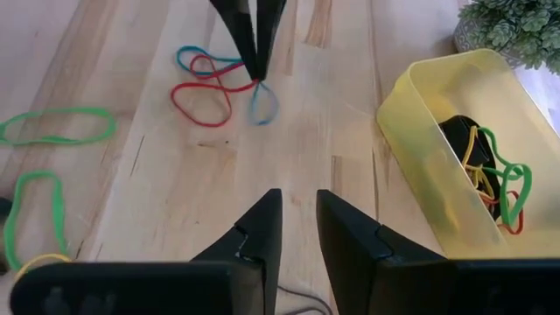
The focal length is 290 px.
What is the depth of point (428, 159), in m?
0.242
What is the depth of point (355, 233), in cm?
7.3
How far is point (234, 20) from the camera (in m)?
0.204
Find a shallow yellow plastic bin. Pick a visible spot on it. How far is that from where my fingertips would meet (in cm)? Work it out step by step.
Where the fingertips would meet: pixel (305, 204), depth ≈ 10.9 cm
Shallow yellow plastic bin: pixel (465, 84), depth ≈ 31.0 cm
Ahead = object depth − fingertip depth = 31.0 − 10.9 = 20.1 cm
Right of the fingertips ≈ 19.6 cm
Down from the fingertips ≈ -9.7 cm
Distance = √(ahead² + right² + down²) = √(20.1² + 19.6² + (-9.7)²) = 29.7 cm
